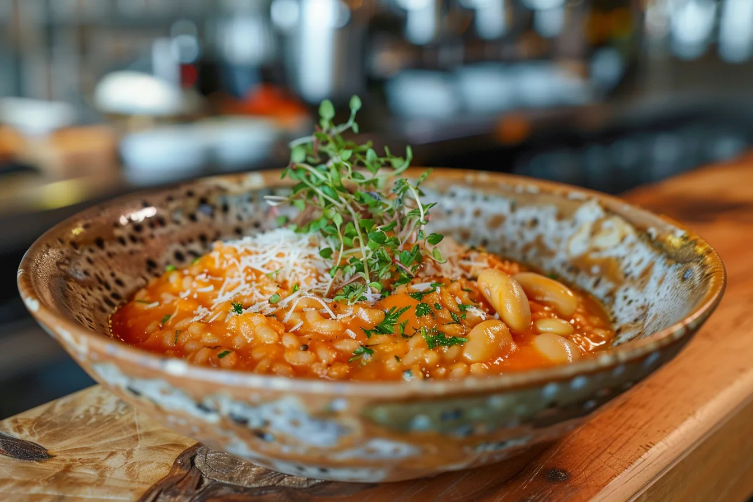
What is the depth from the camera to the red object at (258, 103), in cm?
113.3
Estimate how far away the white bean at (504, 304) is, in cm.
39.1
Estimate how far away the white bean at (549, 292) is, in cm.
41.1
